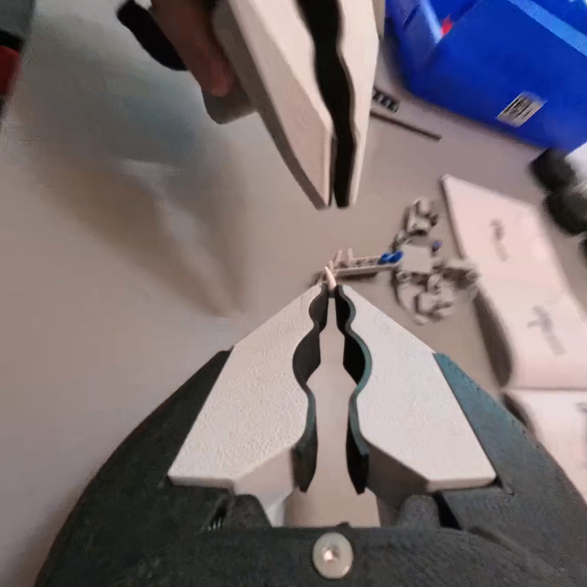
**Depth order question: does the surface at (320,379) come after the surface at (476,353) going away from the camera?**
no

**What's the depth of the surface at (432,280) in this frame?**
0.228 meters

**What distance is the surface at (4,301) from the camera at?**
0.153 meters

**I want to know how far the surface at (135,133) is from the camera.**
0.213 meters

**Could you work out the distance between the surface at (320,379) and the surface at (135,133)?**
0.174 meters

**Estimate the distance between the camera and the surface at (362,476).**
0.072 meters

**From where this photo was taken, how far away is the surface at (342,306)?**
0.119 meters

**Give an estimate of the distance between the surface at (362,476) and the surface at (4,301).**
0.157 meters

